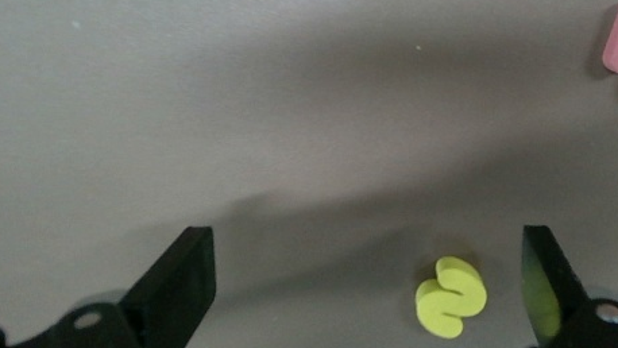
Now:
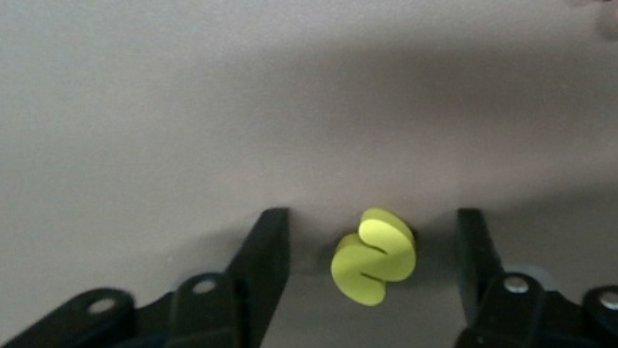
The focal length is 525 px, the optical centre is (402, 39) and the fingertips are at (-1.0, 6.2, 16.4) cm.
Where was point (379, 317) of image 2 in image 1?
[457, 347]
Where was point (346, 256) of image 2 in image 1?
[428, 299]
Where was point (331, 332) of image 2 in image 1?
out of view
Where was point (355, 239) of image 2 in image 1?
[434, 284]
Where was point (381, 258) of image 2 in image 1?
[457, 299]
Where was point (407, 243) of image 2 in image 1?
[479, 285]
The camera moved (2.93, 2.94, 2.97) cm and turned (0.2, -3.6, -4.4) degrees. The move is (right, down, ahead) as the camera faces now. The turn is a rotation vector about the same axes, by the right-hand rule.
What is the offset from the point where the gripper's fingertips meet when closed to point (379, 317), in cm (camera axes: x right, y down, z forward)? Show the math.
Same point in image 1: (457, 347)
Lens distortion: small
Without the rotation = (457, 347) rotated by (-0.2, 3.6, 4.4) degrees = (467, 356)
Shift in x = 467 − 379 = 88 px
Pixels from centre = 467 − 402 = 65 px
Depth = (focal length × move right − pixels from centre × move ahead) ÷ shift = (525 × 2.93 − 65 × 2.97) ÷ 88 = (1538.25 − 193.05) ÷ 88 = 1345.2 ÷ 88 = 15.3 cm
Right of the camera = (x − centre x) × depth ÷ focal length = (379 − 402) × 15.3 ÷ 525 = -0.7 cm
Down from the camera = (y − centre y) × depth ÷ focal length = (317 − 39) × 15.3 ÷ 525 = 8.1 cm
From the fingertips = (right, down, depth) − fingertips = (-0.7, 8.1, 15.3) − (-1.0, 6.2, 16.4) = (0.3, 1.9, -1.1) cm
Between the fingers? no
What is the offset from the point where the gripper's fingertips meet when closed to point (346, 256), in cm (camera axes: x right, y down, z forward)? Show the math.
Same point in image 1: (428, 299)
Lens distortion: small
Without the rotation = (428, 299) rotated by (-0.2, 3.6, 4.4) degrees = (441, 305)
Shift in x = 441 − 346 = 95 px
Pixels from centre = 441 − 402 = 39 px
Depth = (focal length × move right − pixels from centre × move ahead) ÷ shift = (525 × 2.93 − 39 × 2.97) ÷ 95 = (1538.25 − 115.83) ÷ 95 = 1422.42 ÷ 95 = 15.0 cm
Right of the camera = (x − centre x) × depth ÷ focal length = (346 − 402) × 15.0 ÷ 525 = -1.6 cm
Down from the camera = (y − centre y) × depth ÷ focal length = (256 − 39) × 15.0 ÷ 525 = 6.2 cm
From the fingertips = (right, down, depth) − fingertips = (-1.6, 6.2, 15.0) − (-1.0, 6.2, 16.4) = (-0.6, 0.0, -1.4) cm
Between the fingers? yes
